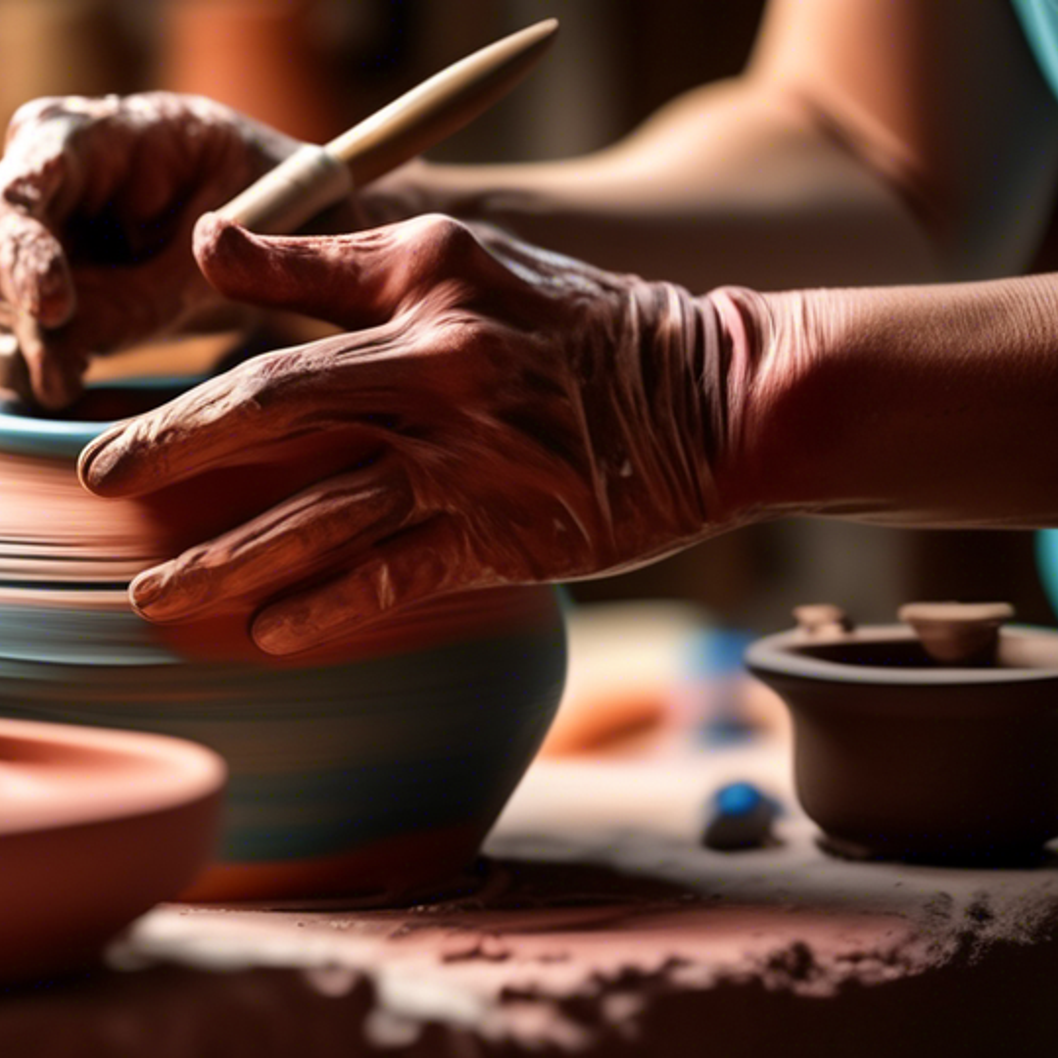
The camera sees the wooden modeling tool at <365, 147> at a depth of 1.013 m.
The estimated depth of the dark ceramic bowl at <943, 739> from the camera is 0.979 m.
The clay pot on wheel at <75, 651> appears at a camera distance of 0.923 m.
